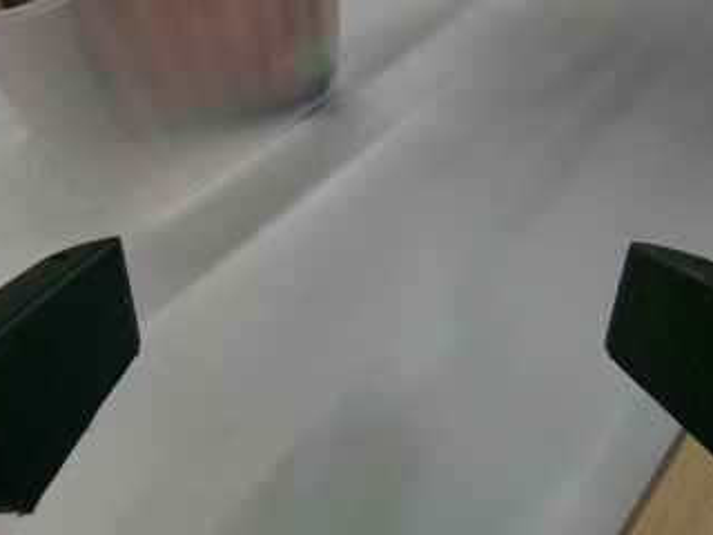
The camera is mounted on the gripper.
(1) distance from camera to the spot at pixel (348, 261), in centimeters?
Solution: 18.3 centimeters.
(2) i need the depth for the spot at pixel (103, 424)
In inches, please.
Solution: 5.9 inches.
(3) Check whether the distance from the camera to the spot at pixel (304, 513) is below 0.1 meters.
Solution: No.
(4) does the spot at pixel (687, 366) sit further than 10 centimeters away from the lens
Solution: No.
